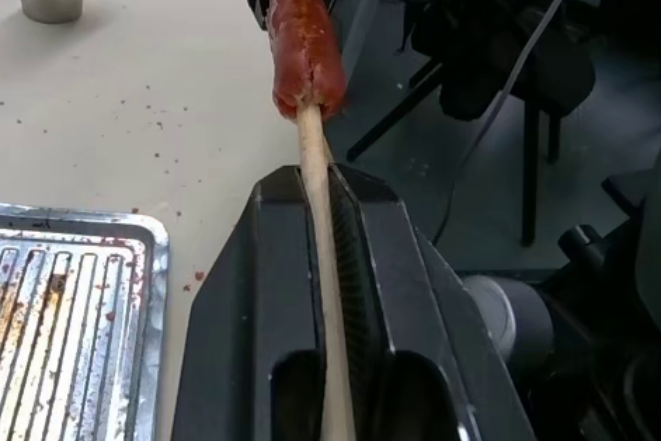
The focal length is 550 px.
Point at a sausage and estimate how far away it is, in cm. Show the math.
Position in the image: (301, 33)
Endpoints: (270, 41), (334, 36)
Size in pixels = √((334 - 270)² + (41 - 36)²) = 64 px
Physical size ≈ 1.6 cm
Distance from the camera = focal length · physical size / size in pixels = 550 · 1.6 / 64 = 13.8 cm
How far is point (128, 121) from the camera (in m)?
0.366
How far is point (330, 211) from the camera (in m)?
0.086
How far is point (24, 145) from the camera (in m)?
0.327
